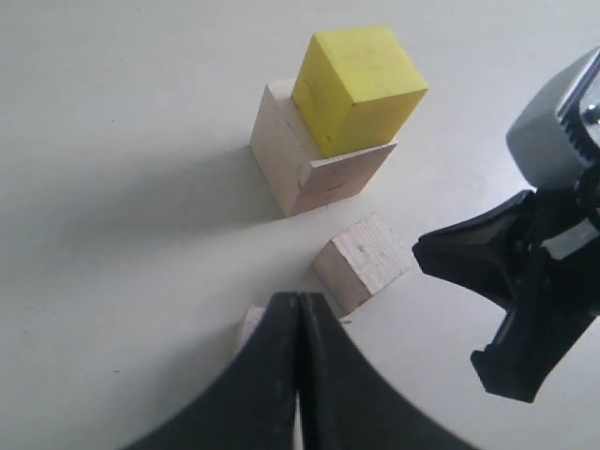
Q: How wide do my fingers need to spread to hold the yellow cube at 359,86?
(a) 1.7 inches (b) 12.4 inches (c) 3.3 inches (d) 6.4 inches
A: c
Q: What is the true 3D distance from the smaller plain wood cube at 366,257 to the yellow cube at 359,86?
(a) 4.8 inches (b) 2.4 inches
A: a
Q: Which is closer to the camera if you compare the yellow cube at 359,86 and the small wood cube at 305,180?
(a) the small wood cube (b) the yellow cube
A: b
Q: Find the distance between the smaller plain wood cube at 366,257 and the camera.
(a) 13.3 inches (b) 6.6 inches
A: a
Q: Is the smaller plain wood cube at 366,257 small enough across to fit a 4 inches opening?
(a) Yes (b) No
A: a
